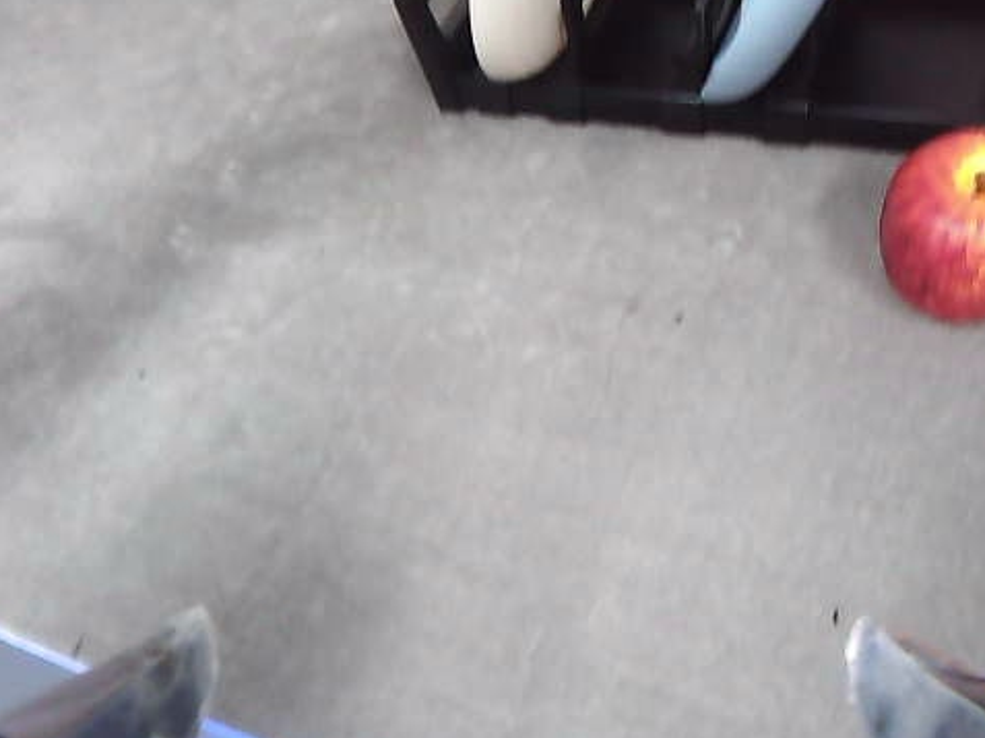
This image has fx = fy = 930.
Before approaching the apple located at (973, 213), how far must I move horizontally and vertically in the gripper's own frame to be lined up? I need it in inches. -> right: 6.6 inches, up: 1.3 inches
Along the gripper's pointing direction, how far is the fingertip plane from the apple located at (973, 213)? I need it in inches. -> approximately 10.1 inches
